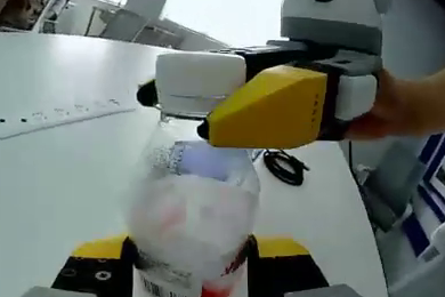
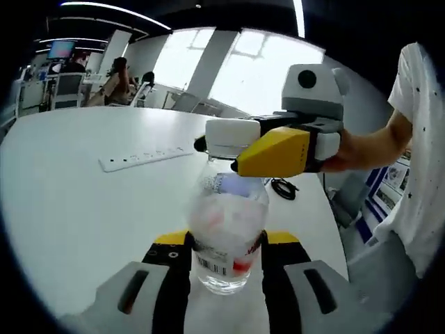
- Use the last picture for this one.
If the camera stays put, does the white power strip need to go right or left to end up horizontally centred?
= right
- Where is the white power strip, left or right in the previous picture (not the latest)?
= left
